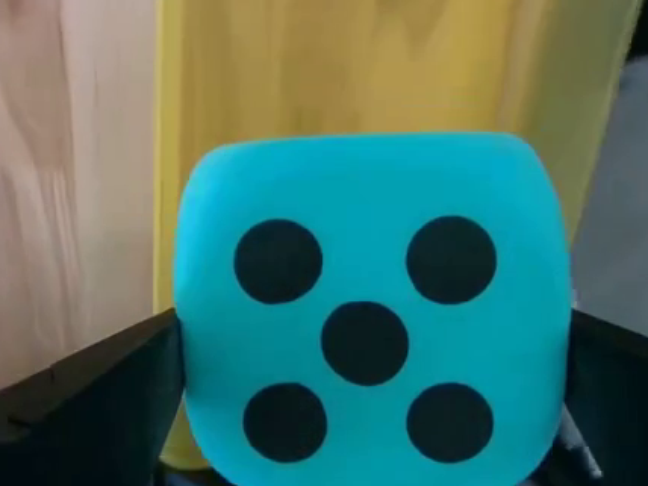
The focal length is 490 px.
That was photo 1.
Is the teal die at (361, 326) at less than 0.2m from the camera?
yes
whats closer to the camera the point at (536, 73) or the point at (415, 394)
the point at (415, 394)
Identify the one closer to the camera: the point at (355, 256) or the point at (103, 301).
the point at (355, 256)
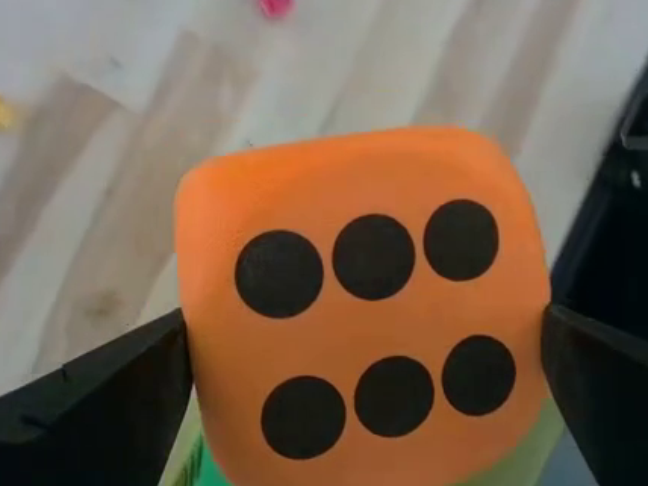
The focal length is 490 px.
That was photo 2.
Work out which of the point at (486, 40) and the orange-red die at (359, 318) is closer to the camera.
the orange-red die at (359, 318)
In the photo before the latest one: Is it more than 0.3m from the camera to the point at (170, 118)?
no
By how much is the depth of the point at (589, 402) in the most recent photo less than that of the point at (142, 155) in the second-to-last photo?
0.137m
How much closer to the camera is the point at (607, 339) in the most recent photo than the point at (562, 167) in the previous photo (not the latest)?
0.148m
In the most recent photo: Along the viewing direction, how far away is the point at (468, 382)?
~0.101m
